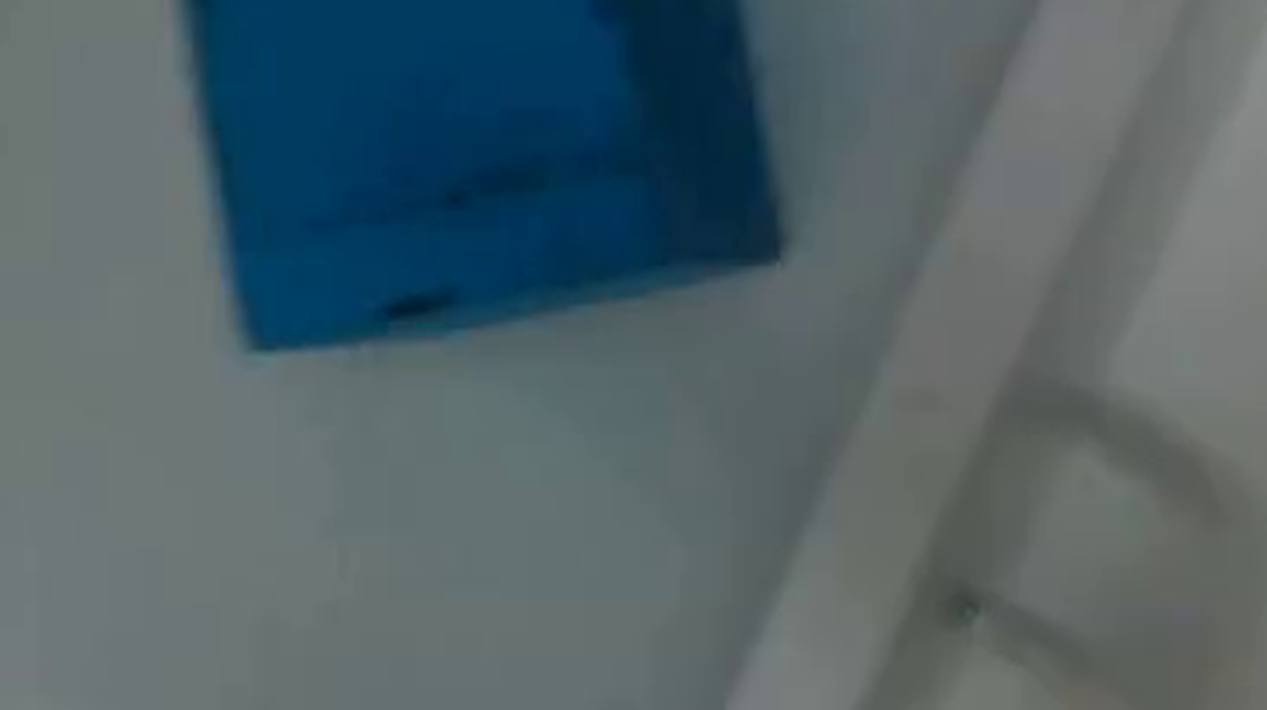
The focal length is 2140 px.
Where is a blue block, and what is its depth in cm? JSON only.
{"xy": [474, 64], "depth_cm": 22.5}
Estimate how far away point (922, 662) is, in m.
0.256
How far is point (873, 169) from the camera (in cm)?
26.1
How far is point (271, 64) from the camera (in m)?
0.237
